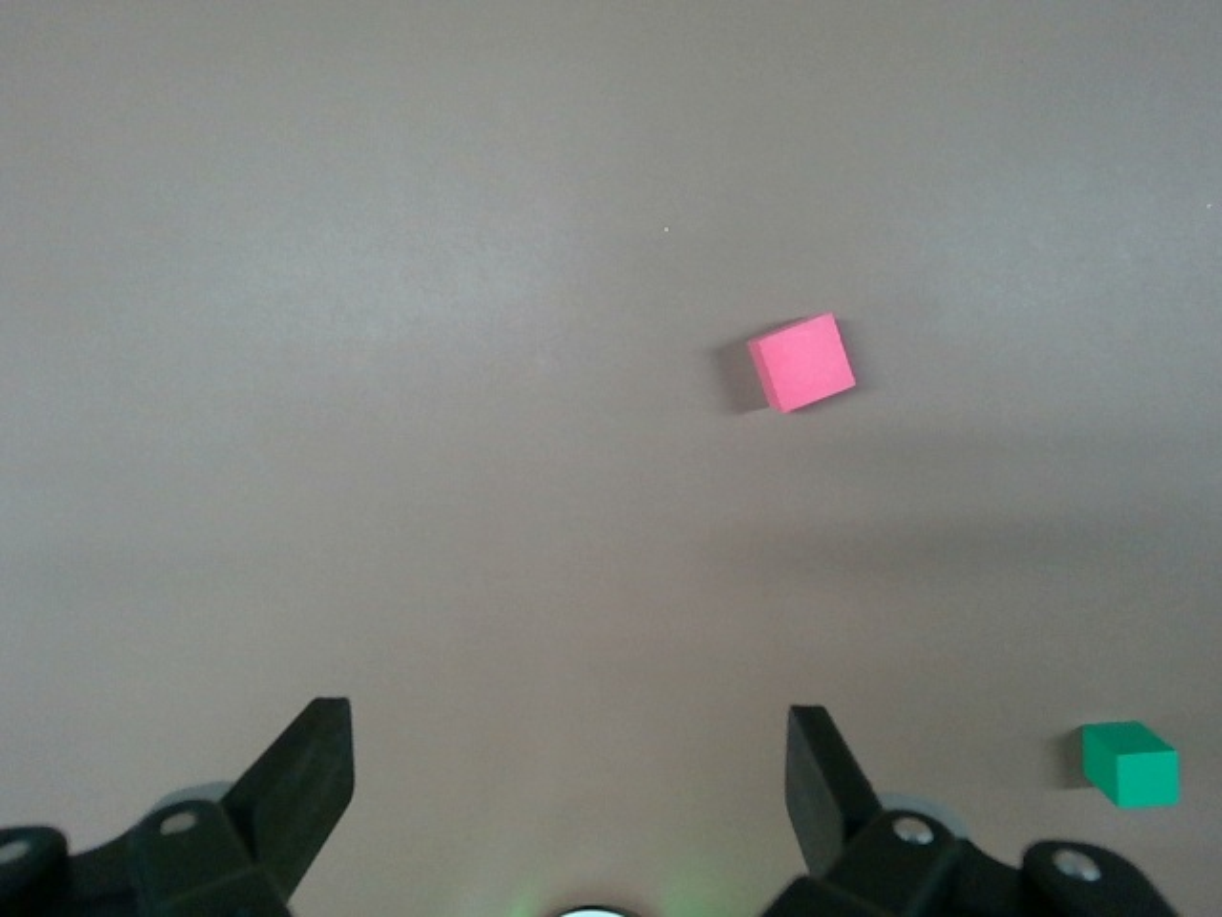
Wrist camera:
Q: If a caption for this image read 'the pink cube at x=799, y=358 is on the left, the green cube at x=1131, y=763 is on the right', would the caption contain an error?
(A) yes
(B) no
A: B
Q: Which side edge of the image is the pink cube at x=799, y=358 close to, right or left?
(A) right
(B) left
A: A
